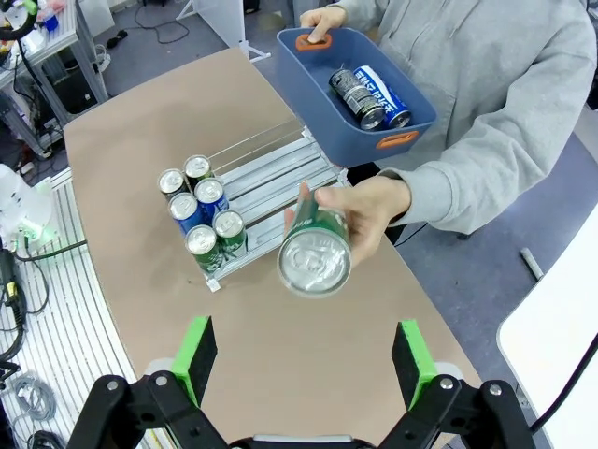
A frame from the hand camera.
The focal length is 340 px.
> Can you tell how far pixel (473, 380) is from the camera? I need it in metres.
0.60 metres.
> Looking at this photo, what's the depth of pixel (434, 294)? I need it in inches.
63 inches.
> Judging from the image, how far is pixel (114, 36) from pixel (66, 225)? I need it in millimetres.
2319 millimetres.
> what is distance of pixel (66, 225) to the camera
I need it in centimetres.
82 centimetres.
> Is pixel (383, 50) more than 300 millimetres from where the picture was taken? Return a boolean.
True
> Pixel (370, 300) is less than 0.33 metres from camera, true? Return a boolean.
False
